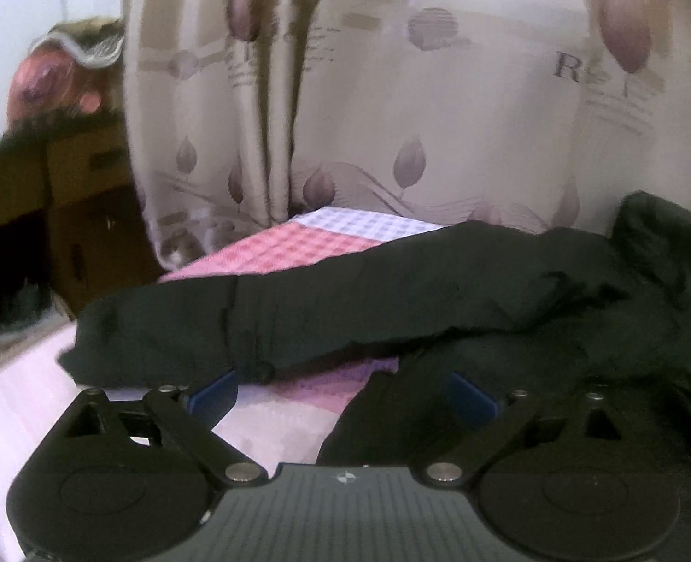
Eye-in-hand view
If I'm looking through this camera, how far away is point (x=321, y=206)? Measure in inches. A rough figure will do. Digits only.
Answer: 24
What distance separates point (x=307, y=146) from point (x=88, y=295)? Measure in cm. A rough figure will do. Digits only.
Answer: 62
